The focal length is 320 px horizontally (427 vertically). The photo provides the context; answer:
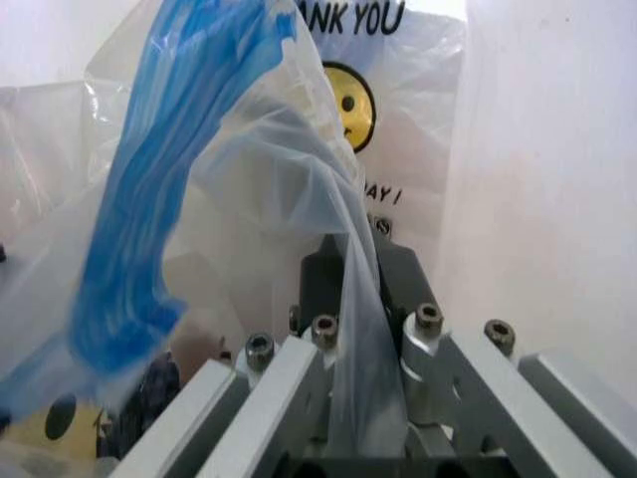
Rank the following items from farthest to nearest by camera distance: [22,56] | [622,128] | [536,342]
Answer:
1. [22,56]
2. [536,342]
3. [622,128]

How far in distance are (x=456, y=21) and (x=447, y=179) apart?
12.2cm

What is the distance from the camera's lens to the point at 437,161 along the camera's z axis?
1.190 ft

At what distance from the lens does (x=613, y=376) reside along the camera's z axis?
1.304 feet

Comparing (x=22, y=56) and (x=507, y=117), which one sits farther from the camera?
(x=22, y=56)

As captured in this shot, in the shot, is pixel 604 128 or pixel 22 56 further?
pixel 22 56

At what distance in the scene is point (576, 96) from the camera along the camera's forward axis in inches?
12.89

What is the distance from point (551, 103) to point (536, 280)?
157 mm

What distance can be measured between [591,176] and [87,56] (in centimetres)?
68.4

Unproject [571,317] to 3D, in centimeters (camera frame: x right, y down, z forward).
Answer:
(31.8, 6.9, 39.1)

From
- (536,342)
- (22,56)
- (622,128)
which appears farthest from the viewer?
(22,56)

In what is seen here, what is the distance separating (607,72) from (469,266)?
200mm

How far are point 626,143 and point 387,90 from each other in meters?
0.247

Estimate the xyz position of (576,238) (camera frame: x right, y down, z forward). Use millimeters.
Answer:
(302, -3, 365)

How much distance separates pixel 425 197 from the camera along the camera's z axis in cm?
38.3

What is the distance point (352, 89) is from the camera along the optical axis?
0.375 meters

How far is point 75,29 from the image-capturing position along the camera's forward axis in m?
0.484

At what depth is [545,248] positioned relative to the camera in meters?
0.377

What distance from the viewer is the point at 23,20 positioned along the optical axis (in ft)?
1.668

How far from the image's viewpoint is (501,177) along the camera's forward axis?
370 millimetres

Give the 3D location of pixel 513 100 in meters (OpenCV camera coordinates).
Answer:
(0.215, -0.115, 0.344)

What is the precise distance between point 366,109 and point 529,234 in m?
0.222

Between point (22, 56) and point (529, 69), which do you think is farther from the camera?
point (22, 56)
